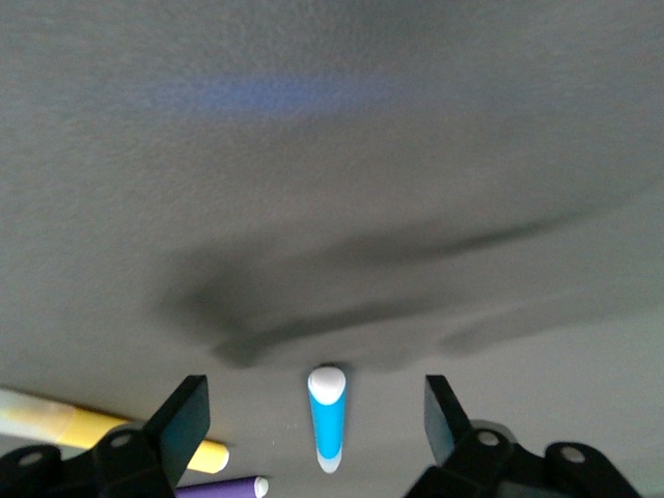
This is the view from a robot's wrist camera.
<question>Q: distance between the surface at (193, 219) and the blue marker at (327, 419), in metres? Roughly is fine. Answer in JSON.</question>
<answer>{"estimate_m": 0.12}</answer>
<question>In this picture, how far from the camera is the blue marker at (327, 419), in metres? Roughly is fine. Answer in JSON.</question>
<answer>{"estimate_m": 0.18}</answer>
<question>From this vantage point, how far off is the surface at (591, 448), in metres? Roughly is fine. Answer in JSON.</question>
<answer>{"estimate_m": 0.10}</answer>
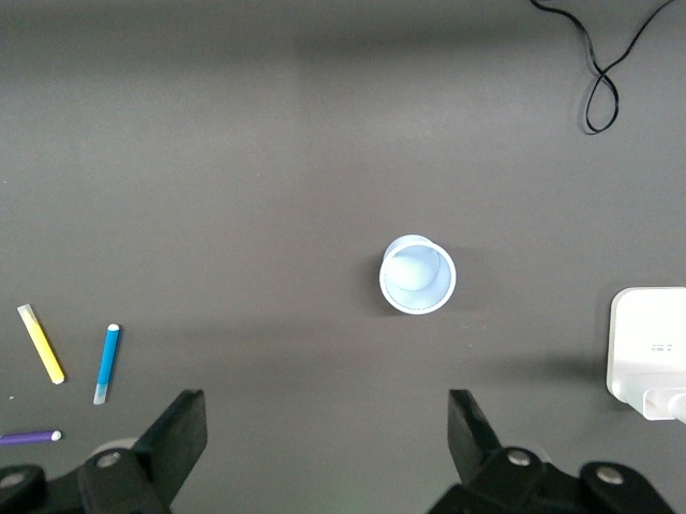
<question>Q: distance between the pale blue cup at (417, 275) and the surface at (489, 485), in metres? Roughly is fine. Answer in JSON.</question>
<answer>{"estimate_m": 0.50}</answer>
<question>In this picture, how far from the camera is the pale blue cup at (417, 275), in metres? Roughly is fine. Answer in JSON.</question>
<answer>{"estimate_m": 0.59}</answer>
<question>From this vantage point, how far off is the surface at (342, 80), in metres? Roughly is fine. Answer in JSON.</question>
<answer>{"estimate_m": 0.56}</answer>
